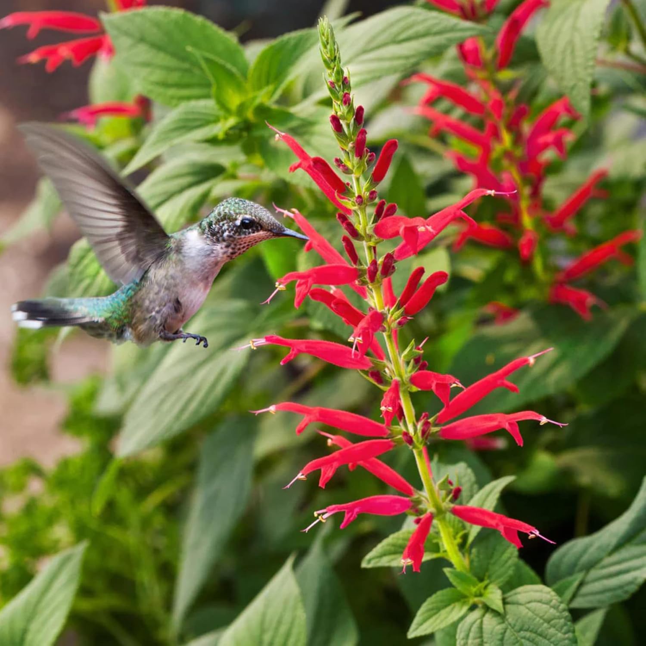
The distance between the camera and the veined leaf at pixel (x=169, y=51) comes out to 415 mm.
In the real scene, the salvia bloom at pixel (x=384, y=335) and the veined leaf at pixel (x=169, y=51) are separated by 161 mm, point to point.
The salvia bloom at pixel (x=384, y=335) is at a depth of 305 mm.
The camera sees the hummingbird at pixel (x=138, y=249) at a depth of 341 mm.
Of pixel (x=625, y=223) and pixel (x=179, y=298), the camera is farther from pixel (x=625, y=223).
Relative to the camera, pixel (x=474, y=362) sits at a depth of 451 mm.
The image puts pixel (x=348, y=195) at a depth of 293 mm.
